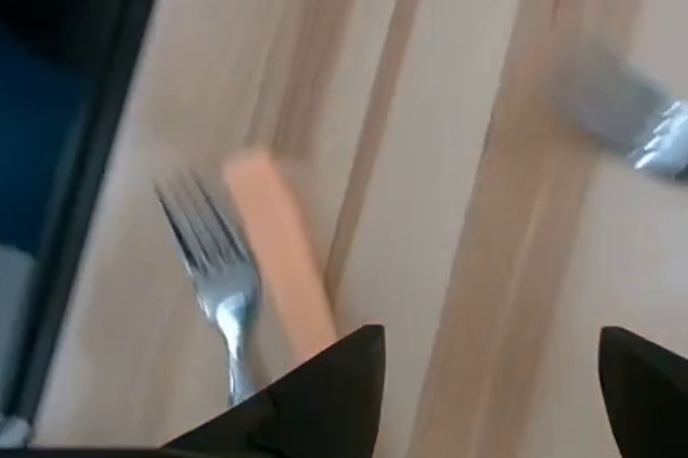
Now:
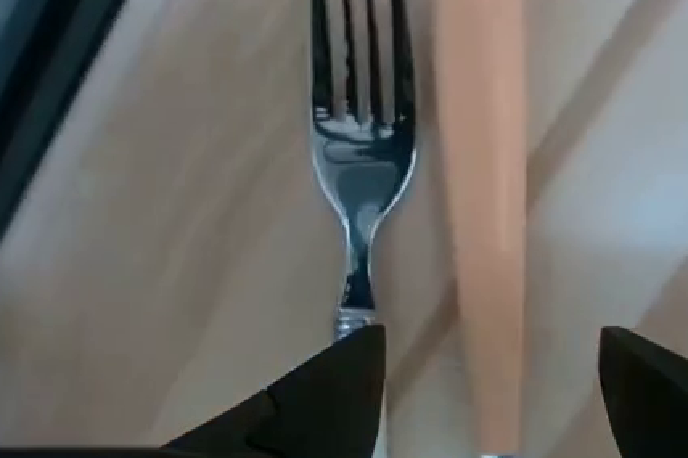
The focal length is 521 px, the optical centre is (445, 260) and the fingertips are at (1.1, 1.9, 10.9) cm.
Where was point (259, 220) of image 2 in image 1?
[176, 351]
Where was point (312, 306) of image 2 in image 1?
[216, 394]
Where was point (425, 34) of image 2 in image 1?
[237, 223]
